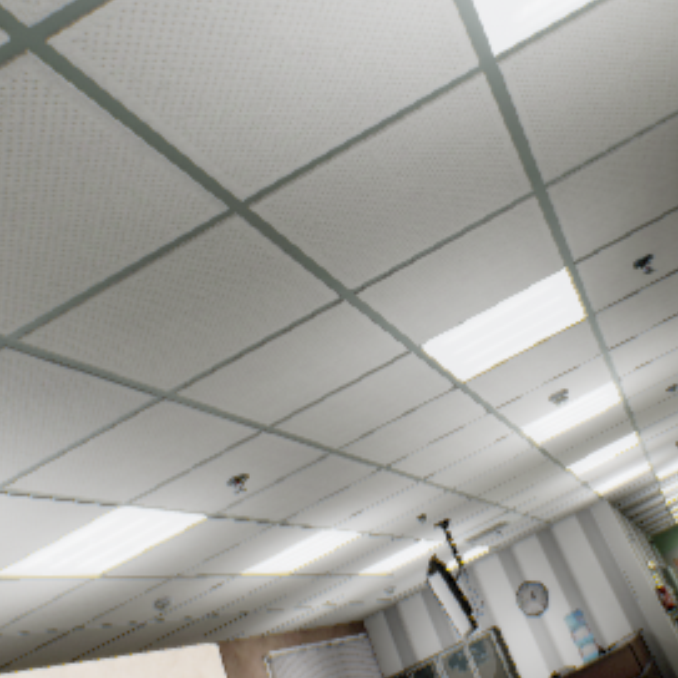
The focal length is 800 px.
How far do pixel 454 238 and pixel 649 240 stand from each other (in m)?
1.53

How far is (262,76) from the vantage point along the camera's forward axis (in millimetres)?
2290

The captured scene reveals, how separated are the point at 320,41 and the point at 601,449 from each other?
857cm

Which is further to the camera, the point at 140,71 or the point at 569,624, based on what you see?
the point at 569,624

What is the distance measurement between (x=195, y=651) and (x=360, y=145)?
9.12 metres

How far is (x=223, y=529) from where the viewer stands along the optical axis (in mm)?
6404

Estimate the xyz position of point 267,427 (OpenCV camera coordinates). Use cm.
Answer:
(-39, 49, 487)

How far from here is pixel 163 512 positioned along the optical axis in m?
5.49

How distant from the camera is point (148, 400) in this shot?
3.93 metres

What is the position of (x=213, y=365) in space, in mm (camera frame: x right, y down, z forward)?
(-567, 98, 3851)

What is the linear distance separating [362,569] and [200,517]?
509 cm

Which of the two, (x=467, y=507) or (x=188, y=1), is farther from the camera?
(x=467, y=507)

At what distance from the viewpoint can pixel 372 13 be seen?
221cm

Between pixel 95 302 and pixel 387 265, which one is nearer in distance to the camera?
pixel 95 302

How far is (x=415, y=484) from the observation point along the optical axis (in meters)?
7.56

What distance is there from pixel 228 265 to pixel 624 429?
732 centimetres

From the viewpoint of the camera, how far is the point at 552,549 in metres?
14.5

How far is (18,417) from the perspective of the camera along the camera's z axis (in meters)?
3.63

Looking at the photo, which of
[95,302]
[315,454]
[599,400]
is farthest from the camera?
[599,400]

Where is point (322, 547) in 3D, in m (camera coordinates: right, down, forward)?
(-0.11, 2.04, 8.39)

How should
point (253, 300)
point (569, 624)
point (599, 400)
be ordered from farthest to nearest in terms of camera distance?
point (569, 624), point (599, 400), point (253, 300)

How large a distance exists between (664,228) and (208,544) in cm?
426

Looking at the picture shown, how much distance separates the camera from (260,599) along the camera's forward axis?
956 cm
